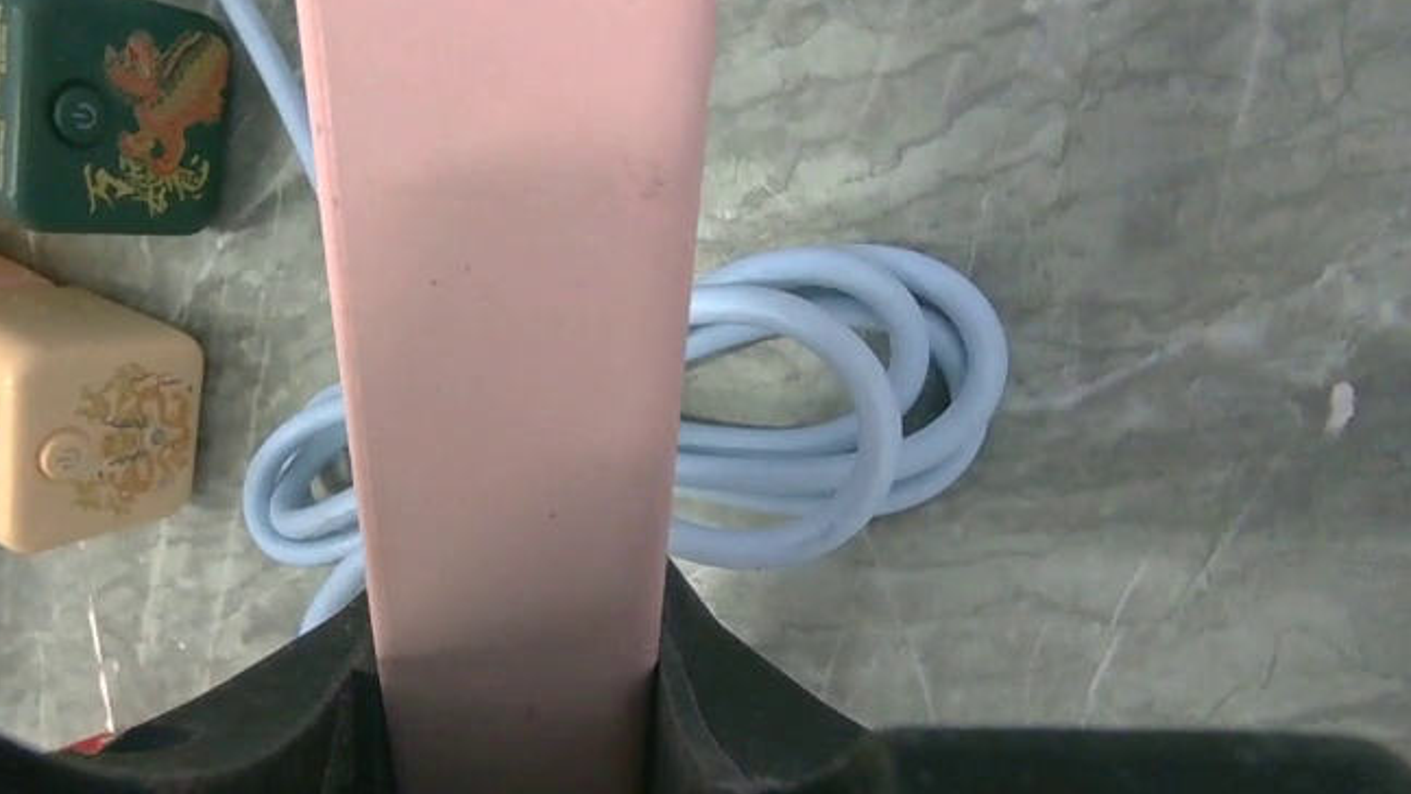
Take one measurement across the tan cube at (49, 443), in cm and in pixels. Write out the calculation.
Actual size ≈ 7.3 cm
Opposite edges: (49, 289), (49, 548)
Size in the image = 548 - 289 = 259 px
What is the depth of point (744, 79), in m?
0.192
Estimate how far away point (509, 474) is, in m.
0.076
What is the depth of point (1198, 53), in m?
0.158
